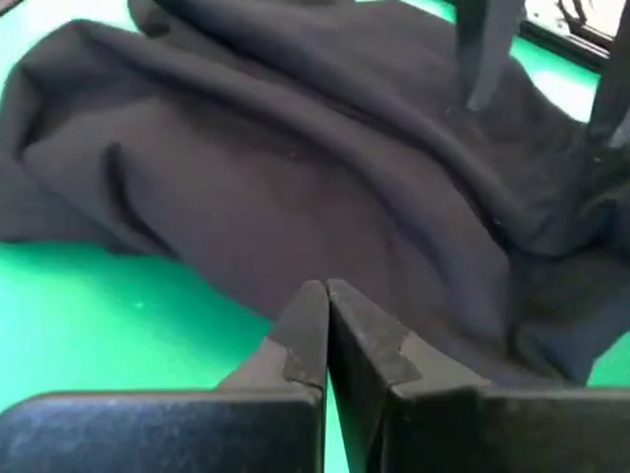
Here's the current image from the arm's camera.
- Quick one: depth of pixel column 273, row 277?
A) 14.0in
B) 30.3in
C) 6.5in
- C
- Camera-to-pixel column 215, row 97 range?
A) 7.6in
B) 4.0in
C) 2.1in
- A
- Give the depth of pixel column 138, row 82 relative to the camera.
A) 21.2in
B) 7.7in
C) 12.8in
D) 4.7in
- B
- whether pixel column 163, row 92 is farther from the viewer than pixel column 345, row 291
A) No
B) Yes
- B
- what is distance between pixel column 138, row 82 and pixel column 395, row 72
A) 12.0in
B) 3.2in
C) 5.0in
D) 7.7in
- C
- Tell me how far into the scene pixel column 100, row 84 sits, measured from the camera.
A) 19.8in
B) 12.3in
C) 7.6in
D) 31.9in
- C
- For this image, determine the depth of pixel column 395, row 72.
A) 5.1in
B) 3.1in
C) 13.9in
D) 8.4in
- D
